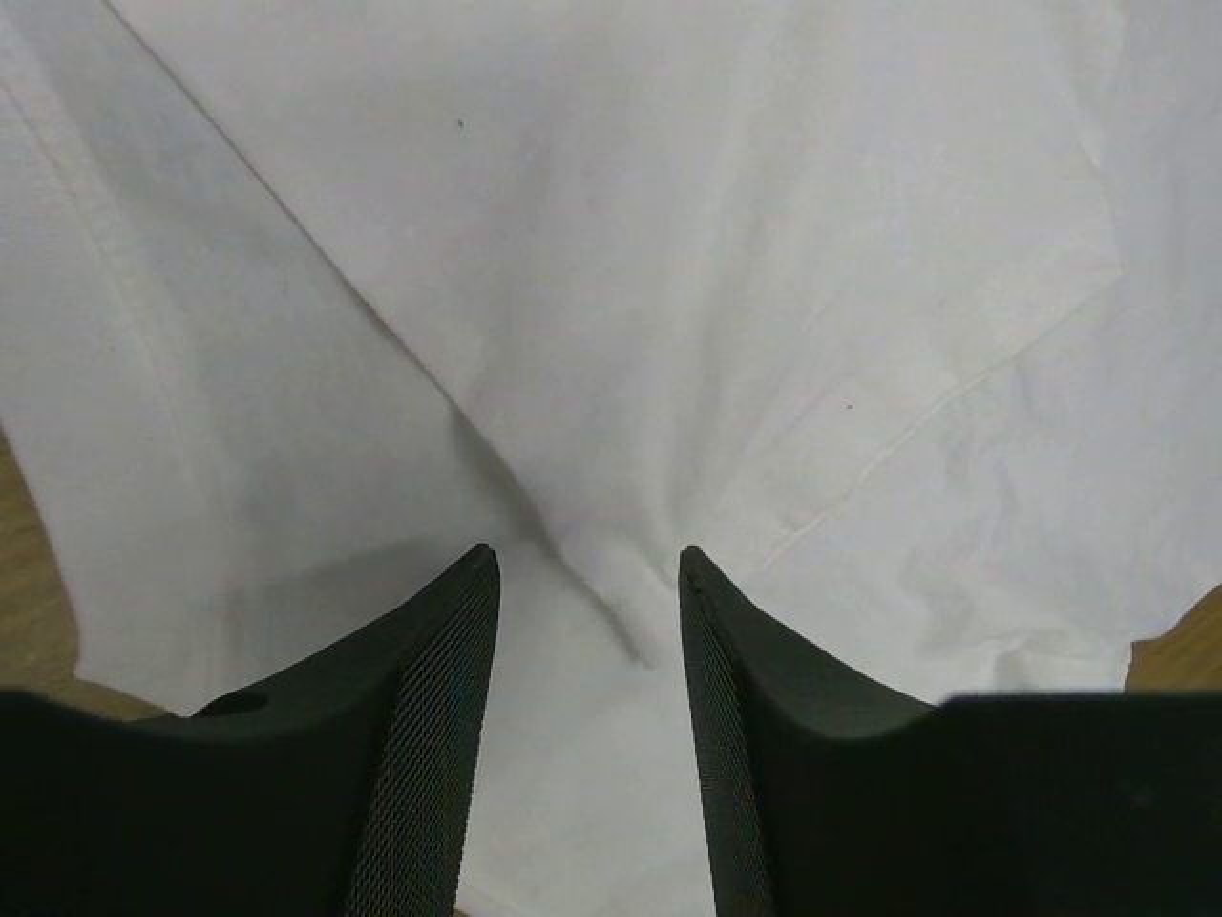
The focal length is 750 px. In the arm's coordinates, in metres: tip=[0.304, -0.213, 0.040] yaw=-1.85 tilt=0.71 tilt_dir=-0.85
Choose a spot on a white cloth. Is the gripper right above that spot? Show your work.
White cloth: pixel (757, 276)
Going straight down, the gripper lands at: (538, 518)
Offset right in the picture: about 0.054 m
Offset up in the picture: about 0.054 m
Picture right, in the arm's axes = (cos(yaw), sin(yaw)) = (cos(-1.85), sin(-1.85)) = (-0.276, -0.961)
Picture up, in the arm's axes = (-sin(yaw), cos(yaw)) = (0.961, -0.276)
Move = offset right * picture right + offset up * picture up = 0.054 * (-0.276, -0.961) + 0.054 * (0.961, -0.276) = (0.037, -0.067) m
Goal = tip + move = (0.304, -0.213) + (0.037, -0.067) = (0.341, -0.280) m
Length of the move = sqrt(0.037^2 + (-0.067)^2) = 0.077 m
Lined up (within 0.02 m)? 0.077 >= 0.02, so no
